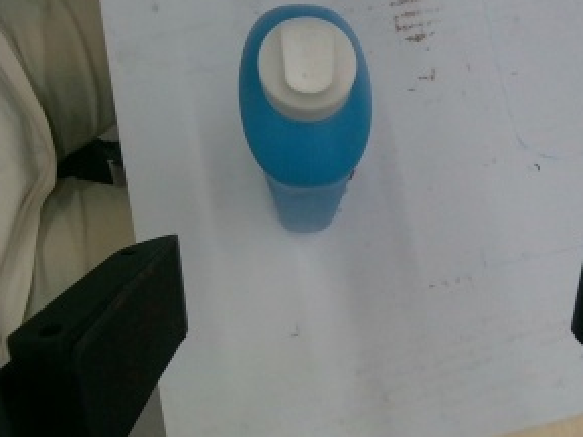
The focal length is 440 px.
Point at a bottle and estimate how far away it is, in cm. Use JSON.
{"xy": [306, 108], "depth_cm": 14.4}
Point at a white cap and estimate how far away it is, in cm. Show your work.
Pixel: (306, 55)
Opposite edges: (306, 17), (306, 120)
Size in pixels = 120 - 17 = 103 px
Real size ≈ 3.2 cm
Depth = focal length · real size / size in pixels = 440 · 3.2 / 103 = 13.7 cm
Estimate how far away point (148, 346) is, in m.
0.081
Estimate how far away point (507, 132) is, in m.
0.335
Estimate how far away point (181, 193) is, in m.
0.318
